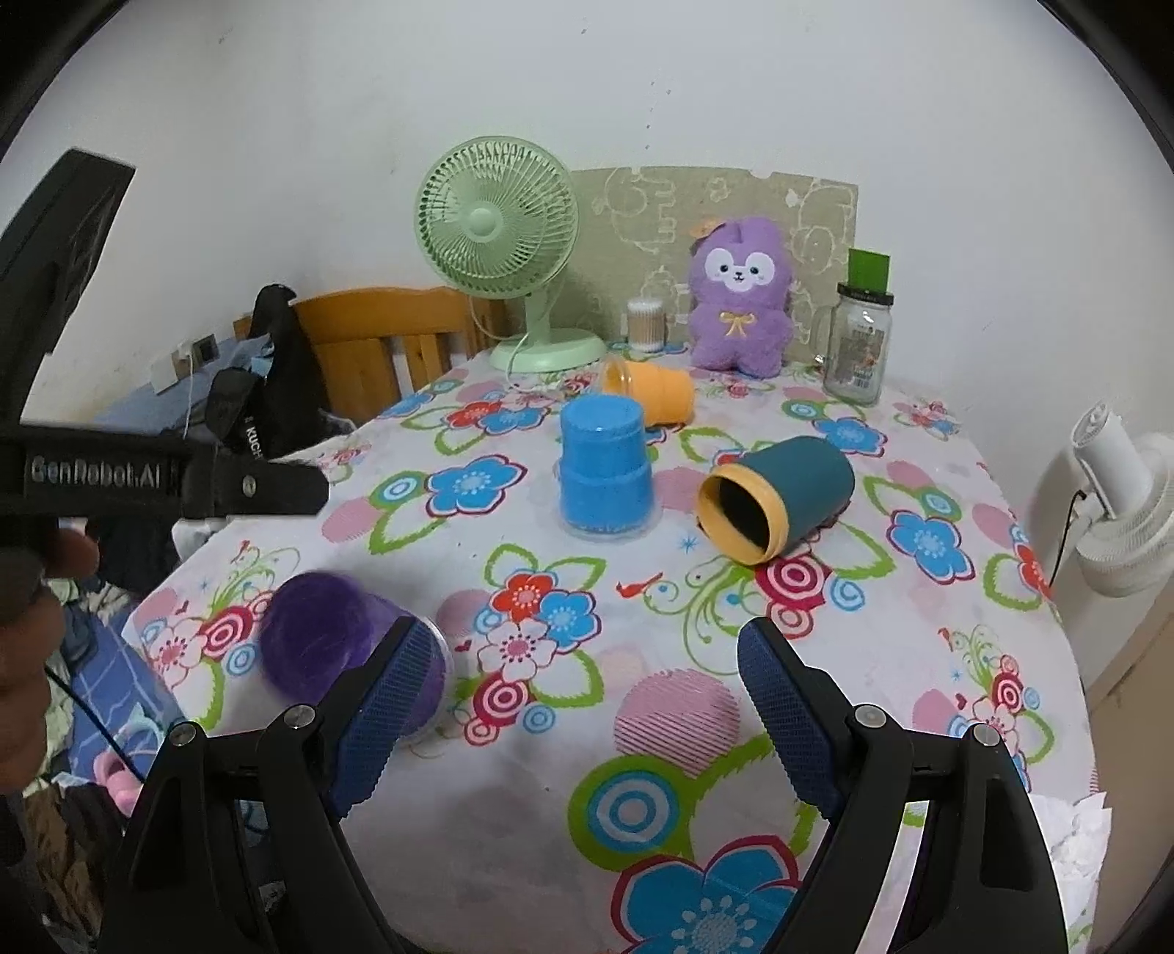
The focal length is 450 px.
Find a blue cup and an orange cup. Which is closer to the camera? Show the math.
Blue cup: pixel (602, 470), depth ≈ 27.5 cm
Orange cup: pixel (652, 392), depth ≈ 38.9 cm
Compare the depths: 27.5 < 38.9
Answer: blue cup
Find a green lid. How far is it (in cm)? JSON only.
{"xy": [869, 269], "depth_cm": 38.0}
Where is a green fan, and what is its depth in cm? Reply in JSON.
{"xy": [507, 243], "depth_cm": 46.4}
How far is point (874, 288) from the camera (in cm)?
38.9
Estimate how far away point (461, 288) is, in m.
0.533
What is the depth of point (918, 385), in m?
0.523
